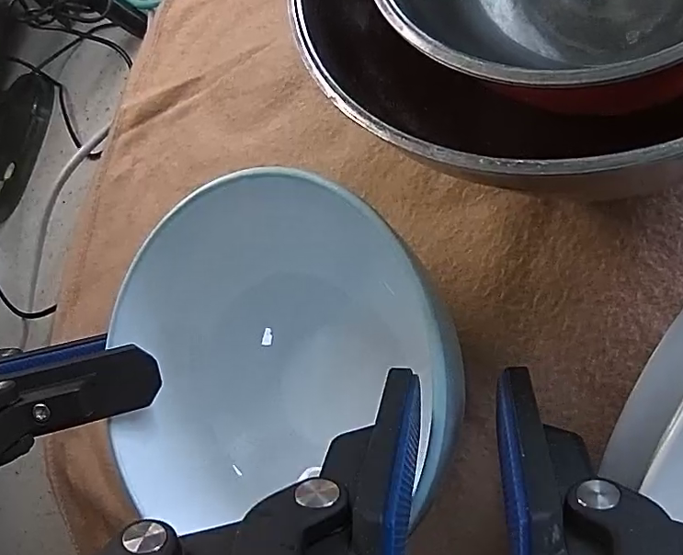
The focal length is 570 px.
Q1. How far does the pale blue bowl located at 261,316 lie from the point of view of this shot? Reply in plain English.
A1. Around 0.170 meters.

Q2. is the camera less than 0.1 meters away from the spot at pixel 660,512
Write 1 for yes and 0 for no.
A2. 1

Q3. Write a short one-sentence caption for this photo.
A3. Robot grippers work around a pale blue bowl on a brown cloth.

Q4. What's the depth to the spot at pixel 33,427? Reply in plain English.
A4. Looks like 0.137 meters.

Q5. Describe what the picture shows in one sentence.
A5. Black gripper fingers with blue pads are seen around a light blue bowl on a tan cloth, with metal-rimmed bowls stacked behind it and cables on the floor to the left.

Q6. distance camera the spot at pixel 301,553
Reply in plain English.
A6. Looks like 0.070 meters.

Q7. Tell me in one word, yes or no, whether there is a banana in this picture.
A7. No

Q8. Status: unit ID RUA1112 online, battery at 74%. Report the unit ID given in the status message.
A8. RUA1112

